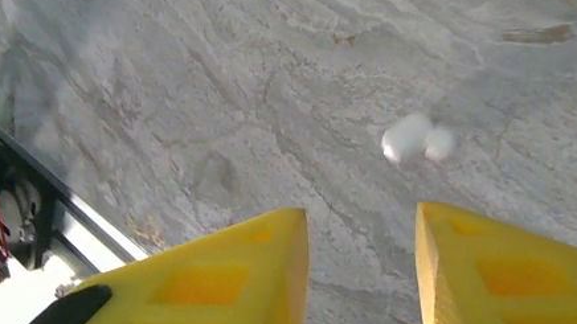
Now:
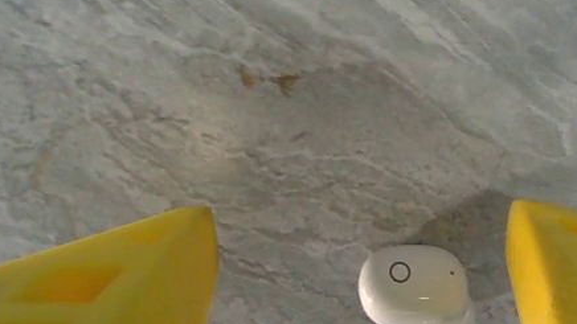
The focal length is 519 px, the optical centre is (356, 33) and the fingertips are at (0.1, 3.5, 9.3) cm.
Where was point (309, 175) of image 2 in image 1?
[364, 86]
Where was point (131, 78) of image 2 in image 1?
[296, 46]
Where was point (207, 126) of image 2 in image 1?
[323, 65]
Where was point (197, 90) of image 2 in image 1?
[318, 48]
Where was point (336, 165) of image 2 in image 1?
[375, 80]
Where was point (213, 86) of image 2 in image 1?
[324, 46]
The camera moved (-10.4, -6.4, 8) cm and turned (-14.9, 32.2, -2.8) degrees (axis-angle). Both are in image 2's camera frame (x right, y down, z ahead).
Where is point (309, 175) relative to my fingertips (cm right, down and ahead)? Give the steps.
In image 1: (364, 86)
Lens distortion: small
Corrected for the turn = (364, 86) rotated by (14.9, -32.2, 2.8) degrees = (37, -64)
Disparity in x = 37 − 309 = -272 px
Pixels from centre = 37 − 356 = -319 px
Depth = (focal length × move right − pixels from centre × move ahead) / disparity = (519 × (-10.4) − (-319) × 8) / (-272) = (-5397.6 − (-2552)) / (-272) = -2845.6 / (-272) = 10.5 cm
Right of the camera = (x − centre x) × depth / focal length = (309 − 356) × 10.5 / 519 = -1.0 cm
Down from the camera = (y − centre y) × depth / focal length = (175 − 33) × 10.5 / 519 = 2.9 cm
From the fingertips = (right, down, depth) − fingertips = (-1.0, 2.9, 10.5) − (0.1, 3.5, 9.3) = (-1.1, -0.6, 1.2) cm
Between the fingers? maybe
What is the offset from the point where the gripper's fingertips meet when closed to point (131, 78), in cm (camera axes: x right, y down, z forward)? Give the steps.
In image 1: (296, 46)
Lens distortion: small
Corrected for the turn = (296, 46) rotated by (14.9, -32.2, 2.8) degrees = (-69, -124)
Disparity in y = -124 − 78 = -202 px
Pixels from centre = -124 − 33 = -157 px
Depth = (focal length × move down − pixels from centre × move ahead) / disparity = (519 × (-6.4) − (-157) × 8) / (-202) = (-3321.6 − (-1256)) / (-202) = -2065.6 / (-202) = 10.2 cm
Right of the camera = (x − centre x) × depth / focal length = (131 − 356) × 10.2 / 519 = -4.4 cm
Down from the camera = (y − centre y) × depth / focal length = (78 − 33) × 10.2 / 519 = 0.9 cm
From the fingertips = (right, down, depth) − fingertips = (-4.4, 0.9, 10.2) − (0.1, 3.5, 9.3) = (-4.5, -2.6, 0.9) cm
Between the fingers? no
